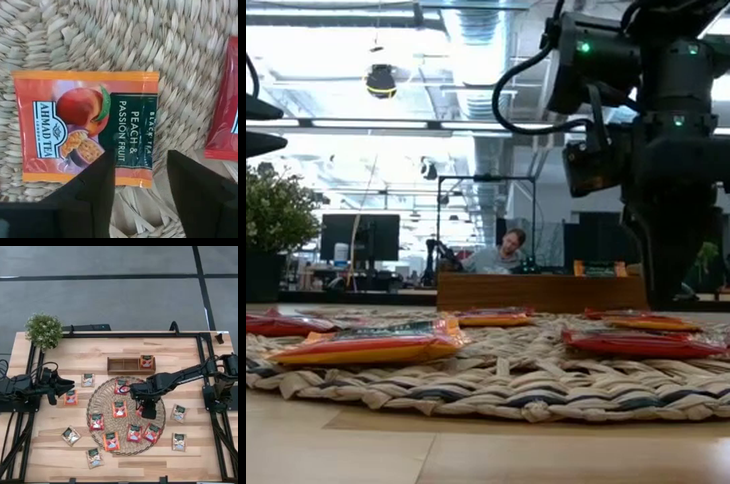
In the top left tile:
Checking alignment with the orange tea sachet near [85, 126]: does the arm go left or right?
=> Left.
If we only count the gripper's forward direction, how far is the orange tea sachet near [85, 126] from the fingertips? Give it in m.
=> Approx. 0.016 m.
